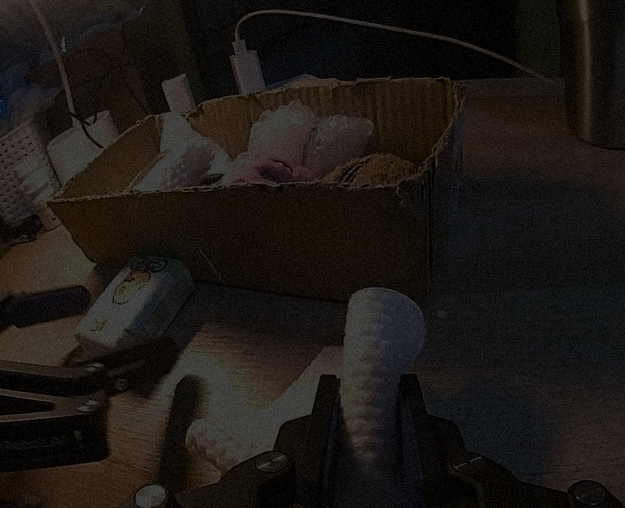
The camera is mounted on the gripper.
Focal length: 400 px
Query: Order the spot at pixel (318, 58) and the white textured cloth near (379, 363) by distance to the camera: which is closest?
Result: Should be the white textured cloth near (379, 363).
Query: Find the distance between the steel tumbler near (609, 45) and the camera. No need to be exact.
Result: 187 mm or so.
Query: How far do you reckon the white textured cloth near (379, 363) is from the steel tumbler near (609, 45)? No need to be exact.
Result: It's about 262 mm.
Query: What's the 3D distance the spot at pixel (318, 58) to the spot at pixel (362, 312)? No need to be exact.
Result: Around 768 mm, point to point.
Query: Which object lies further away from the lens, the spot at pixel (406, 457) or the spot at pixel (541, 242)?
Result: The spot at pixel (541, 242), it's more distant.
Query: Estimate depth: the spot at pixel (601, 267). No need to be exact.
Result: I'd estimate 155 mm.
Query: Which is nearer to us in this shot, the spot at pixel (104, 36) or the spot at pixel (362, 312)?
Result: The spot at pixel (362, 312), I think.
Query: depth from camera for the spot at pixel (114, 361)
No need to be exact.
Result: Around 142 mm.
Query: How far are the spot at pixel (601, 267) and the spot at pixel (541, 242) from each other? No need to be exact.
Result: I get 36 mm.
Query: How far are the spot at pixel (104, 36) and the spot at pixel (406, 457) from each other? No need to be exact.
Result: Straight line: 525 mm.
